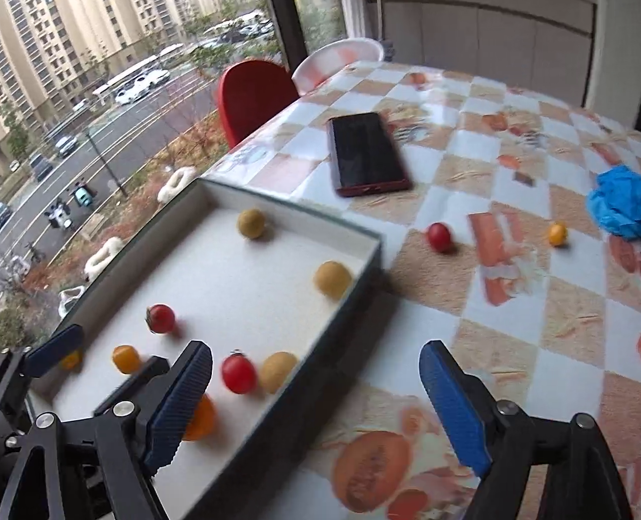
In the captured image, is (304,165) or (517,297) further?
(304,165)

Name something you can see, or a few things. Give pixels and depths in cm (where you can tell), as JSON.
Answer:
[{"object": "blue crumpled bag", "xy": [627, 208]}, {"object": "red tomato", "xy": [438, 236], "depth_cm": 22.2}, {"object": "phone", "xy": [367, 155], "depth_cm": 31.3}, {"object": "checkered counter", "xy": [522, 348], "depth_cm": 16.7}]

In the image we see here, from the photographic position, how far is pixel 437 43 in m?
1.173

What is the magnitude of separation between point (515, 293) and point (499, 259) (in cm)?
3.2

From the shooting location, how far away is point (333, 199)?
290mm

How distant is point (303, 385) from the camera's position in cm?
17.6

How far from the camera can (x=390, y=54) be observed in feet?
3.771

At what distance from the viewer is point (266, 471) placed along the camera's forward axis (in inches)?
5.88

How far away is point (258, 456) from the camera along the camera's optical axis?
0.511ft

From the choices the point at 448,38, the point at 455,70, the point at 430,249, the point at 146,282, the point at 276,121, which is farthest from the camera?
the point at 455,70

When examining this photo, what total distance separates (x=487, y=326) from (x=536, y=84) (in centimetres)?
155.7

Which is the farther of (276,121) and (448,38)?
(448,38)

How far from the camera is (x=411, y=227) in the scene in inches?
9.82

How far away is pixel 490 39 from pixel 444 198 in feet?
4.654

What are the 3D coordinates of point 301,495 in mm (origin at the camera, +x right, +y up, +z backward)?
(-10, -135, -138)

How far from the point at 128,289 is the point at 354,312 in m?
0.215

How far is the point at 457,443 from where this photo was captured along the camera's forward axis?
0.238 ft

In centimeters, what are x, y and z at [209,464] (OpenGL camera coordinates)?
(-6.9, -12.8, -15.1)
